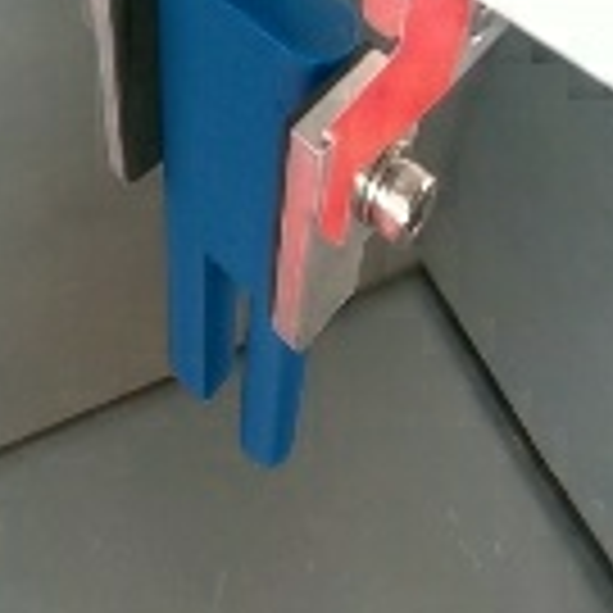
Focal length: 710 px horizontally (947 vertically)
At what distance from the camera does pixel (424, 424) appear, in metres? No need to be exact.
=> 0.40 metres
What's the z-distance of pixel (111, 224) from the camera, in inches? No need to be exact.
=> 14 inches
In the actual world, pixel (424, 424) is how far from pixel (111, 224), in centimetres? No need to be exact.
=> 19 centimetres
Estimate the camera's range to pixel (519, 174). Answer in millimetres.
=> 425 millimetres
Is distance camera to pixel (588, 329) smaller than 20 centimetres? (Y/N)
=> N
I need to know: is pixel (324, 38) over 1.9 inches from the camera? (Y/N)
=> Y
